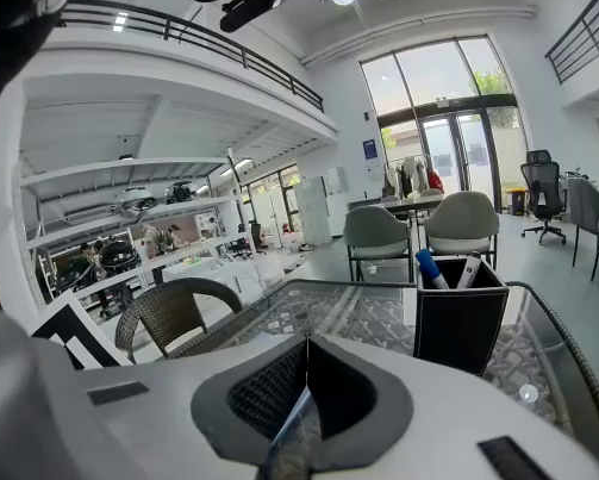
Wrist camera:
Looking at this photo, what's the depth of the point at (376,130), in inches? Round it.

149 inches

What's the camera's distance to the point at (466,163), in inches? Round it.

117 inches

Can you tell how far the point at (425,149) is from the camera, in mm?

3414 millimetres

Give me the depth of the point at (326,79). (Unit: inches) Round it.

159 inches

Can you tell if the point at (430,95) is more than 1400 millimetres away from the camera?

yes

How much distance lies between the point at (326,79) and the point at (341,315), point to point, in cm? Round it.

595 centimetres

